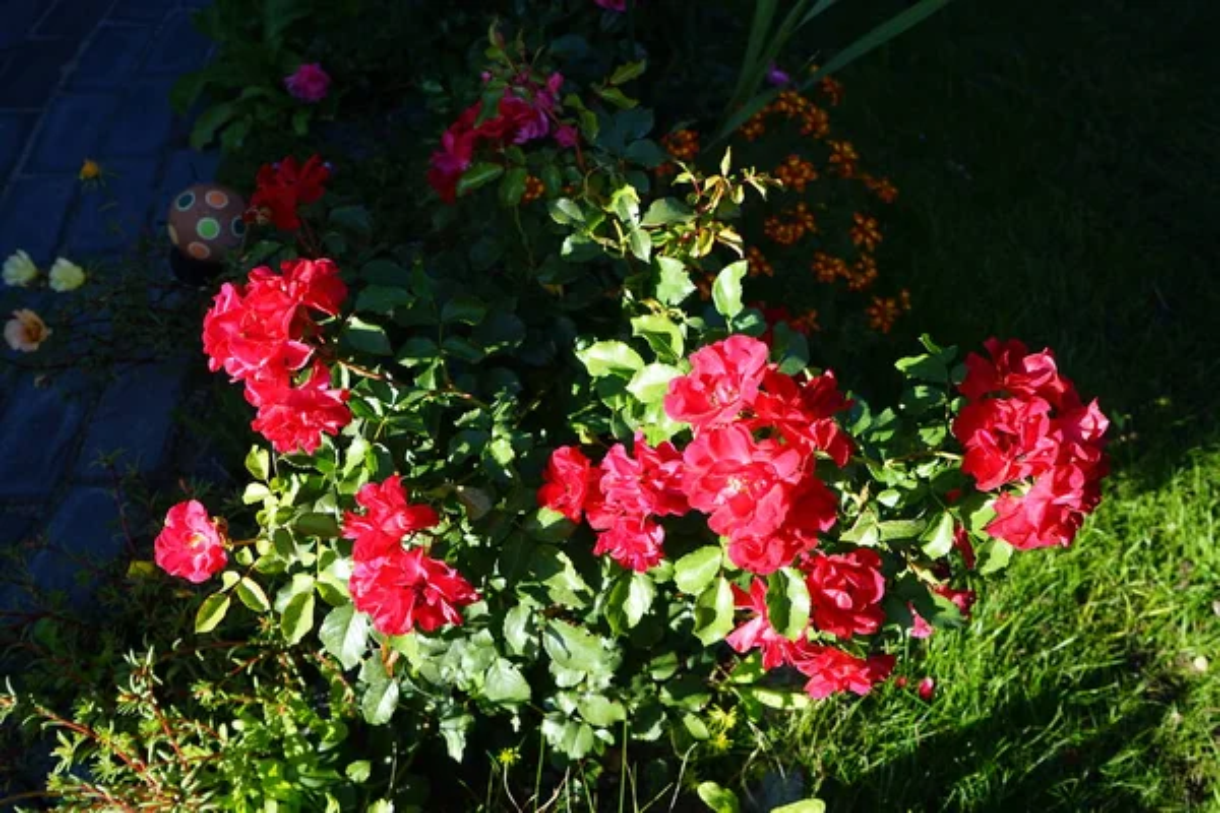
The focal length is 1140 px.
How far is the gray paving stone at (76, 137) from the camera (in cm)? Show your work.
Edge pixels: (27, 164), (114, 97)
Actual size: about 32.1 cm
Size in the image = sqrt((114 - 27)^2 + (164 - 97)^2) = 110 px
Depth = focal length * actual size / size in the image = 1140 * 32.1 / 110 = 332.7 cm
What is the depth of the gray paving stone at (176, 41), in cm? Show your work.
Edge pixels: (151, 46), (210, 46)
Actual size: about 18.6 cm
Size in the image = 210 - 151 = 59 px
Depth = focal length * actual size / size in the image = 1140 * 18.6 / 59 = 359.4 cm
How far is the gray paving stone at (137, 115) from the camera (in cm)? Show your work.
Edge pixels: (141, 83), (141, 155)
Actual size: about 21.2 cm
Size in the image = 155 - 83 = 72 px
Depth = focal length * actual size / size in the image = 1140 * 21.2 / 72 = 335.7 cm
